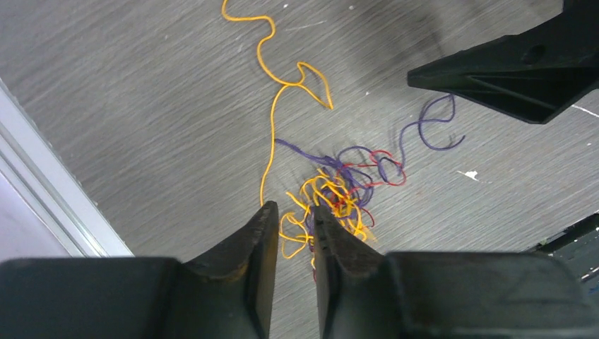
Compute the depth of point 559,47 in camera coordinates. 115 mm.
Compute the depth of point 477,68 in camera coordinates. 152 mm.
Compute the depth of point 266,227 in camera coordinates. 107 mm.
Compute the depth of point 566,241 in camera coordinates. 305 mm.
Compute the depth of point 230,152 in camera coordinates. 280 mm.
